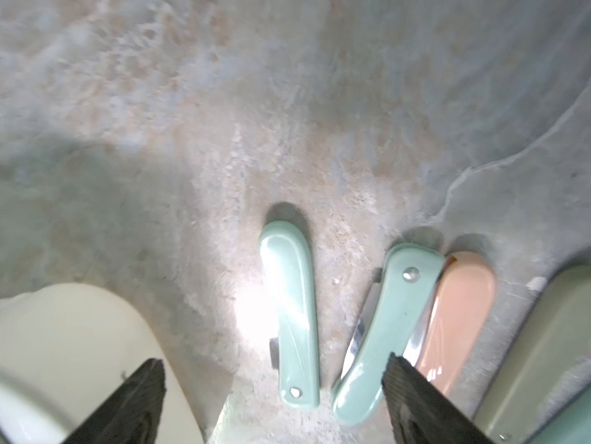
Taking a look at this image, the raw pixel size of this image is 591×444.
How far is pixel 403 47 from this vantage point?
10.3cm

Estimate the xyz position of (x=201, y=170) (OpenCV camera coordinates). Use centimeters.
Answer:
(-4.1, -2.1, 11.6)

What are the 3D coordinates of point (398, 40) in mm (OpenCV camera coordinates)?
(36, -61, 102)

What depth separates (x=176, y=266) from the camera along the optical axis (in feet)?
0.428

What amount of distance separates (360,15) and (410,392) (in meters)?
0.115

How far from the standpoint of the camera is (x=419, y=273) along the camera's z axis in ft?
0.410

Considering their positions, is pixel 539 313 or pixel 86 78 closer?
pixel 86 78

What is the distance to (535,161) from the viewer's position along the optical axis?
4.63 inches

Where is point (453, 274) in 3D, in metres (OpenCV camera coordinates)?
(0.066, 0.021, 0.125)

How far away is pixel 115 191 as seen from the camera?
11.8 cm

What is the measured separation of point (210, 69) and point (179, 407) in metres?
0.161

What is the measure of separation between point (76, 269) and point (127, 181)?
56 mm

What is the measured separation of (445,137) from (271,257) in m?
0.084

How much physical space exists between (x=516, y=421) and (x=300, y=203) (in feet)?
0.492

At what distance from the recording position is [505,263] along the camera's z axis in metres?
0.131

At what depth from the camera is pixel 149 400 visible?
81mm

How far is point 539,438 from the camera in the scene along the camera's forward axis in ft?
0.527

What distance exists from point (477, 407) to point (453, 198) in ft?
0.369

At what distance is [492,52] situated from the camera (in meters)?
0.105

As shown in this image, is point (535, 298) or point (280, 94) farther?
point (535, 298)

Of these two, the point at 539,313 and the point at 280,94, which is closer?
the point at 280,94
